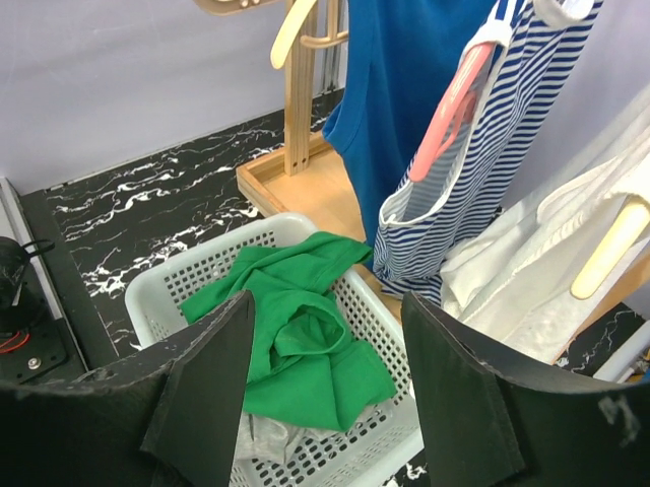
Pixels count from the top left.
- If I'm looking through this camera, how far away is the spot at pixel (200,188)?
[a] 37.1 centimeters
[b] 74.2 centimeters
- b
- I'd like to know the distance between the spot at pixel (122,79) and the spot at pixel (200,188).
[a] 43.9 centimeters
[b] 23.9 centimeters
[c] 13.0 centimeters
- b
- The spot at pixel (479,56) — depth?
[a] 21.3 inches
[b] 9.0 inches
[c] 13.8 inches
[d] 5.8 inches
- b
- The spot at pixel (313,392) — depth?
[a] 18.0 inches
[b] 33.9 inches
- a
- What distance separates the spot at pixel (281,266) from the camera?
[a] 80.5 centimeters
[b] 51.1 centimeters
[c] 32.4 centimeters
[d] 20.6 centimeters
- b
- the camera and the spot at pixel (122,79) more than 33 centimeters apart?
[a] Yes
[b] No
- a
